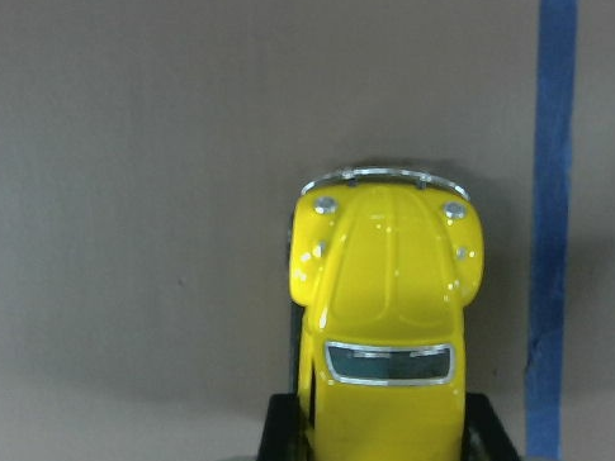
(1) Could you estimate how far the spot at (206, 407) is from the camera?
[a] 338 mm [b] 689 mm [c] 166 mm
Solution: c
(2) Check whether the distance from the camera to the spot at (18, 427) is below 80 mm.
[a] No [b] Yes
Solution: a
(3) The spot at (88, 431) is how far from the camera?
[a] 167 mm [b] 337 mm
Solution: a
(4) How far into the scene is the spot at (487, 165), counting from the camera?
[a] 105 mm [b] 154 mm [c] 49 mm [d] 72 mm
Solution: b
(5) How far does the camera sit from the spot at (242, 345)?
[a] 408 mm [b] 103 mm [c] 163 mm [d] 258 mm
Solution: c
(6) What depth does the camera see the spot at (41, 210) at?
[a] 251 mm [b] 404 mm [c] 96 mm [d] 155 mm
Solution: d
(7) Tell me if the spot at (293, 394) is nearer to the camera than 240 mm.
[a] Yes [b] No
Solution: a
